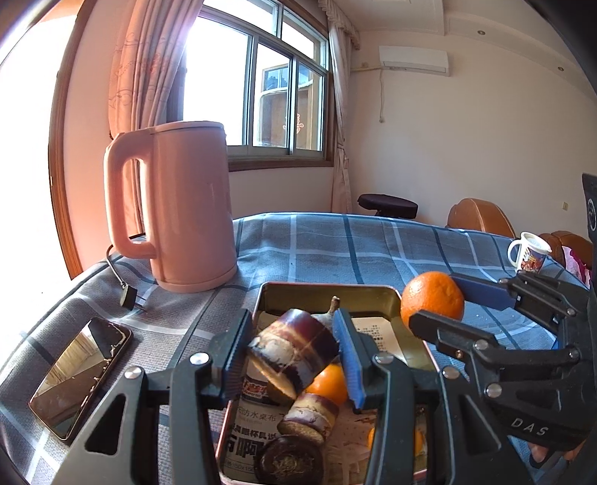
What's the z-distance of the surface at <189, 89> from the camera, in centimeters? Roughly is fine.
about 91 cm
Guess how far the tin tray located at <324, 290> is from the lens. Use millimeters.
about 245 mm
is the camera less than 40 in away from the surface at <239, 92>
no
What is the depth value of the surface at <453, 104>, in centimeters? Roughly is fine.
about 172 cm
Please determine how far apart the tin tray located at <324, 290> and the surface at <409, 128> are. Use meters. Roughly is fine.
about 2.57 m
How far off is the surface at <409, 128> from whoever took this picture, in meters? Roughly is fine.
about 2.10 m
